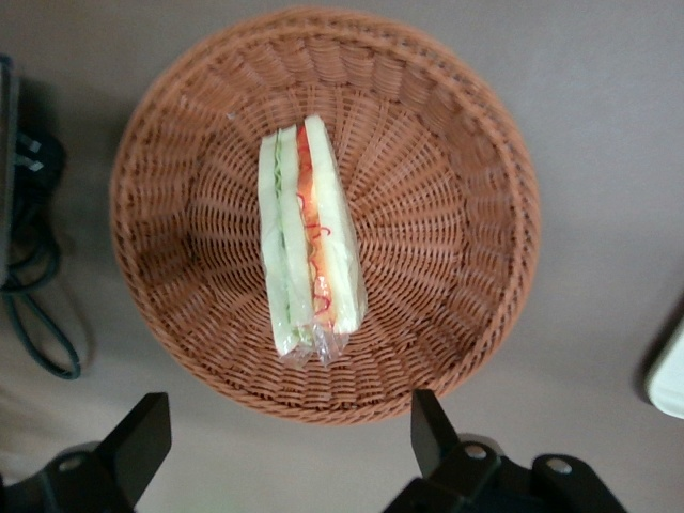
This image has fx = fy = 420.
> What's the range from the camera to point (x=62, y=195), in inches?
The camera is 13.5 inches from point (x=62, y=195).
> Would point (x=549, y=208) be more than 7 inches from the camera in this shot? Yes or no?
yes
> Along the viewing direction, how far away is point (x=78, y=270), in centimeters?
The depth is 36.7 centimeters.
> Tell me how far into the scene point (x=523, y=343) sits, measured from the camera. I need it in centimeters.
35.7 centimeters, roughly.
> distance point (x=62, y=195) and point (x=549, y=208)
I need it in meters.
Close to 0.392 meters.
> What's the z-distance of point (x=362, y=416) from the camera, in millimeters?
Around 330 millimeters.
